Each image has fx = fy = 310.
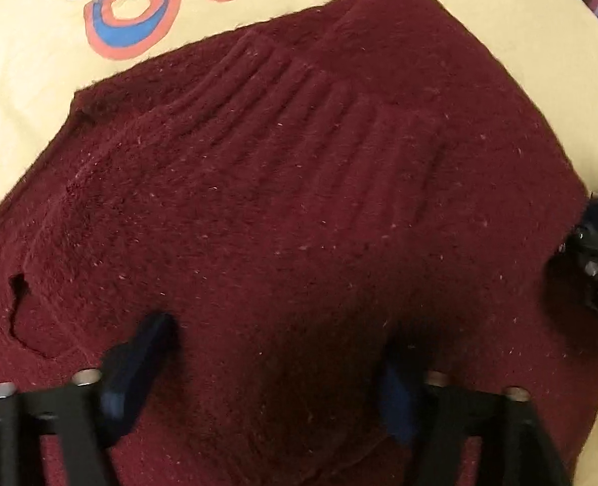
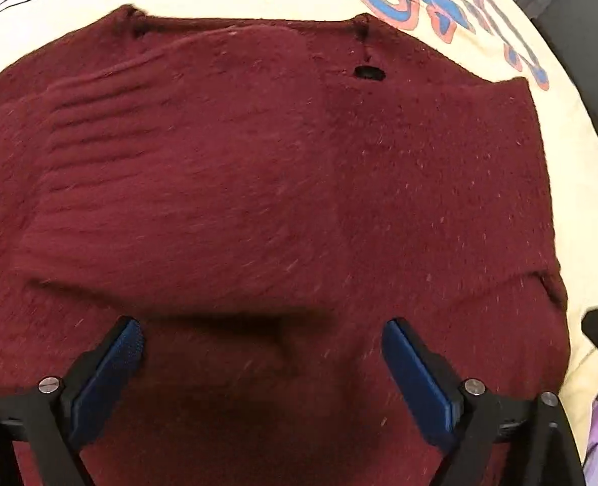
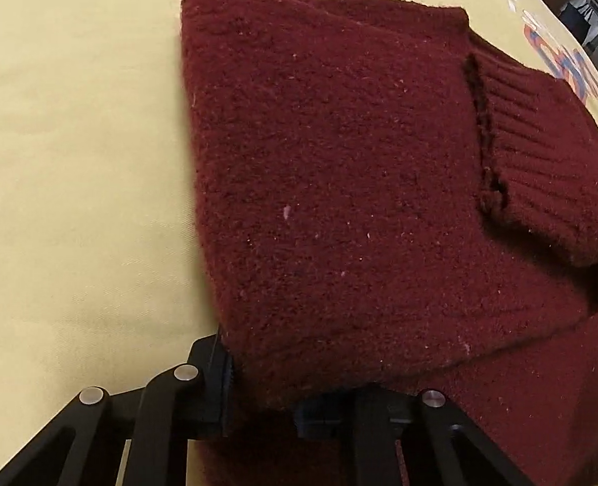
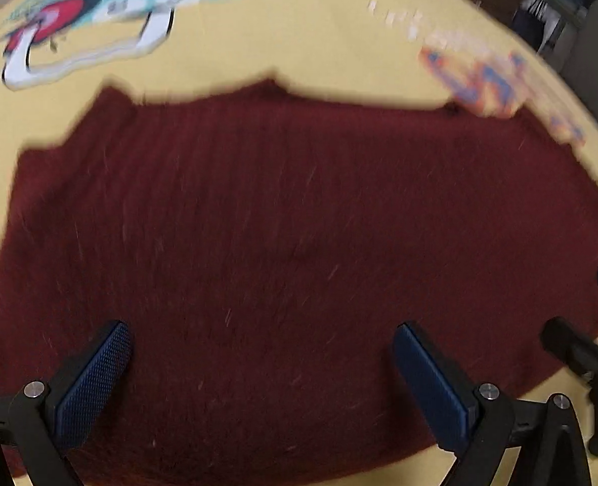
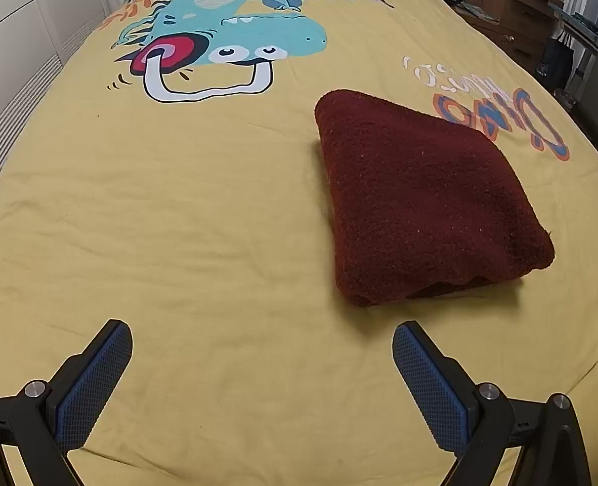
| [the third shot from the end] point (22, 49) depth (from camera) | 10.9cm |
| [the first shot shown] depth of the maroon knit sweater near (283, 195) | 11.3cm |
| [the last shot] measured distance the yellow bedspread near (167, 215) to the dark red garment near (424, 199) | 28.4cm |
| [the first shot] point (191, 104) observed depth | 12.2cm |
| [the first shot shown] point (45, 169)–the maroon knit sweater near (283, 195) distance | 14.5cm |
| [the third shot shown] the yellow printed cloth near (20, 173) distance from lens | 9.9cm |
